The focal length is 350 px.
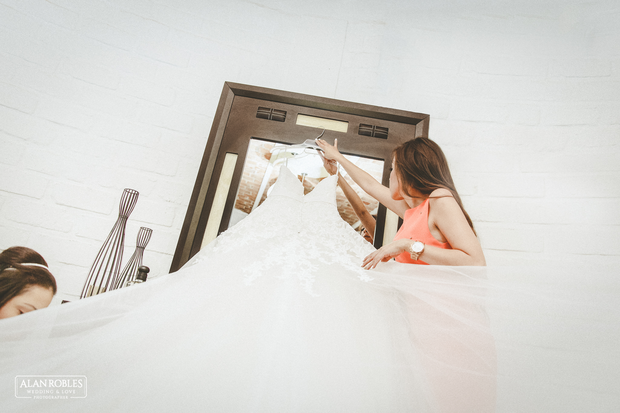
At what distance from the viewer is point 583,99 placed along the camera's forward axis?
1627mm

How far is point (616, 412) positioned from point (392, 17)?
192 centimetres

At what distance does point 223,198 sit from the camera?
151cm

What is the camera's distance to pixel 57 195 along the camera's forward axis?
4.82 feet

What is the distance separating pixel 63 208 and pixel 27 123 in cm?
42

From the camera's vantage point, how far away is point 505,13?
1.88 meters

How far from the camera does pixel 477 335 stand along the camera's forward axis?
2.12 ft

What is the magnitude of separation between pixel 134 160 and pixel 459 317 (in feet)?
4.73

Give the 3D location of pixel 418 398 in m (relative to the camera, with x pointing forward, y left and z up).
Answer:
(0.58, -0.18, -0.32)

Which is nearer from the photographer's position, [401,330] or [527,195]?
[401,330]

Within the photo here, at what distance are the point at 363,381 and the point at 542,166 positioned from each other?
144cm

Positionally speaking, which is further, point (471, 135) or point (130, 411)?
point (471, 135)

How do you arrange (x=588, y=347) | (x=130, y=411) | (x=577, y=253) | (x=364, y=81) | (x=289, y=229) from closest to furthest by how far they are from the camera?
1. (x=130, y=411)
2. (x=588, y=347)
3. (x=289, y=229)
4. (x=577, y=253)
5. (x=364, y=81)

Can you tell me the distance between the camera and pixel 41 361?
0.56 metres

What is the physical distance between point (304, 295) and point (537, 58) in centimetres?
180

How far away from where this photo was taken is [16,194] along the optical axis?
56.7 inches

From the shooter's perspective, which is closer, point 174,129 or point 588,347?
point 588,347

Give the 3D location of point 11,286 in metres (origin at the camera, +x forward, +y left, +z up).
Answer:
(1.05, 0.89, -0.24)

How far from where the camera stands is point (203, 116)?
1.66 meters

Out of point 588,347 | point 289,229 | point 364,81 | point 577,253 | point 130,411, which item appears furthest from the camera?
point 364,81

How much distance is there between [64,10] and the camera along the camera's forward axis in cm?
169

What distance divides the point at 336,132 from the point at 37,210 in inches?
51.2

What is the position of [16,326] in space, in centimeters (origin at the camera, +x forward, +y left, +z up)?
(61, 51, -21)
